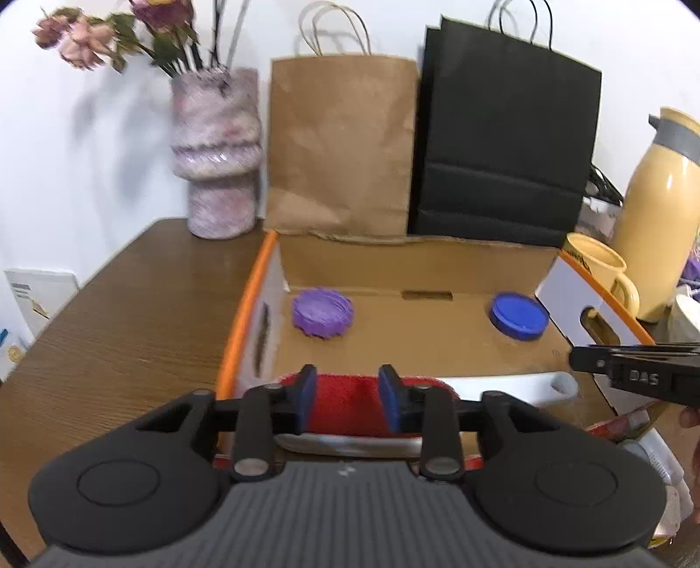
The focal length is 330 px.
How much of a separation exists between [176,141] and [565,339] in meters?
0.523

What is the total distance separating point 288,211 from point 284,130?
0.117 metres

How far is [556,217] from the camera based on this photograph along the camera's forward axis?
0.394 m

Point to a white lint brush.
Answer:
[503,387]

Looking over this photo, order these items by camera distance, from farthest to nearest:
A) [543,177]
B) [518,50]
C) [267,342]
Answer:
[543,177] > [518,50] > [267,342]

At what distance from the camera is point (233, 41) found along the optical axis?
366 mm

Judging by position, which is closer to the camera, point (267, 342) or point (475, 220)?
point (267, 342)

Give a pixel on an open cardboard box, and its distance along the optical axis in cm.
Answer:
(245, 306), 19.8 cm

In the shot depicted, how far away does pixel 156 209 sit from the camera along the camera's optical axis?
52.3 centimetres

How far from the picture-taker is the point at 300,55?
38.5 cm

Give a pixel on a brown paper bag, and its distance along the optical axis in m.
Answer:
[341,143], 0.402 m

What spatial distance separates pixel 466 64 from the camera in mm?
305

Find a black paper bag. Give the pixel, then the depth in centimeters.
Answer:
[508,131], 34.3 centimeters

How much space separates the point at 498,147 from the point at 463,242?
0.511 feet

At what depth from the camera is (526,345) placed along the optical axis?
288 millimetres

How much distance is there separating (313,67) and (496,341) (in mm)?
404

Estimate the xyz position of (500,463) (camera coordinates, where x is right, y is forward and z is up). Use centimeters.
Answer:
(3.2, 5.6, -3.6)

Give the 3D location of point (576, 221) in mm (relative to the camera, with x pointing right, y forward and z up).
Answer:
(339, 394, 104)

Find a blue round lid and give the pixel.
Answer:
(519, 315)

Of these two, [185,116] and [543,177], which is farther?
[543,177]

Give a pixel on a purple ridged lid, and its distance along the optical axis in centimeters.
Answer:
[323,313], 28.1 centimeters

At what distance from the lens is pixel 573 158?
1.135 feet

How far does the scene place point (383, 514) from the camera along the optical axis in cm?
4.6
